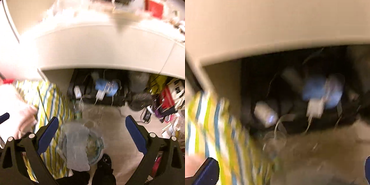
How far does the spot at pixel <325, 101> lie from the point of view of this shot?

70.0 cm.

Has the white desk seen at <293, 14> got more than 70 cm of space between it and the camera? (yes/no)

No.

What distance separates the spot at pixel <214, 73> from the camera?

48.0 cm.

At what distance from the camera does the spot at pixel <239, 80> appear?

84.9 cm.

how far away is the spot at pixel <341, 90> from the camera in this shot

74.1 cm.

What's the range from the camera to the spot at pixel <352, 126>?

86.3 cm.

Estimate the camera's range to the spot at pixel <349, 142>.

81.1 cm.

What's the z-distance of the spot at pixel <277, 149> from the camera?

82.2 cm.

